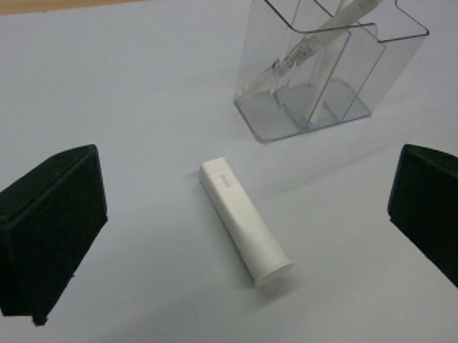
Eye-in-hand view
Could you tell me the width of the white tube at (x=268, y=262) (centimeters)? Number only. 2.2
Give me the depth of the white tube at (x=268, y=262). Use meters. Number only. 0.180
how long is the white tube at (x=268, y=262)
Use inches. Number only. 3.5
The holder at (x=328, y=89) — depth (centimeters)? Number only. 23.7
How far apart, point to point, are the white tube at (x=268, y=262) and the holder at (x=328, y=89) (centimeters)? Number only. 14.0
